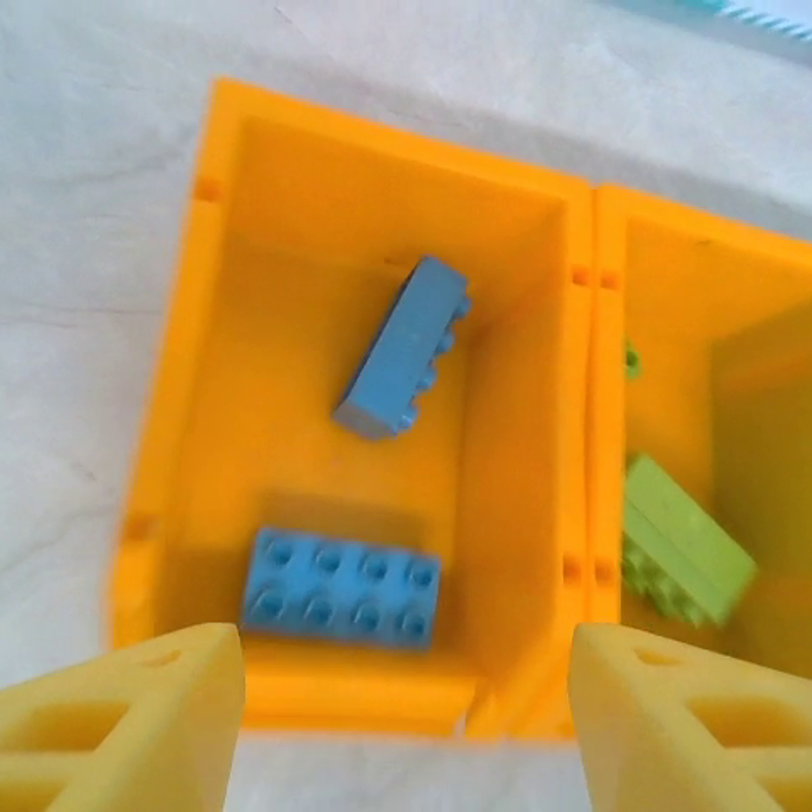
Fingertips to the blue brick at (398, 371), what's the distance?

0.142 m

